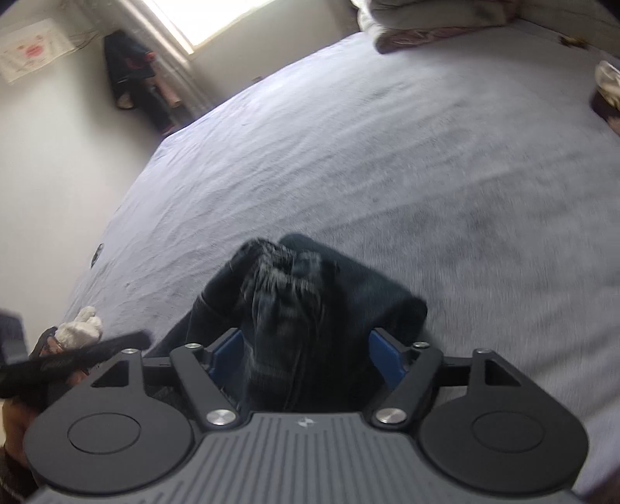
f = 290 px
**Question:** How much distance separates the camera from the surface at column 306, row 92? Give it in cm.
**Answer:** It's roughly 77.4 centimetres from the lens.

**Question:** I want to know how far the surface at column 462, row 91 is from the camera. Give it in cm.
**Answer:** Close to 38.6 centimetres.

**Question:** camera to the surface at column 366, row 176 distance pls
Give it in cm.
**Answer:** I'd estimate 37.6 centimetres.

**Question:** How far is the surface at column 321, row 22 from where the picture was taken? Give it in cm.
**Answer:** That's 178.7 centimetres.

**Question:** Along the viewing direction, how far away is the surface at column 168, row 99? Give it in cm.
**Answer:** Around 206.4 centimetres.

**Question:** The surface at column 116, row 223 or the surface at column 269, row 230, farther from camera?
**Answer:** The surface at column 116, row 223 is more distant.

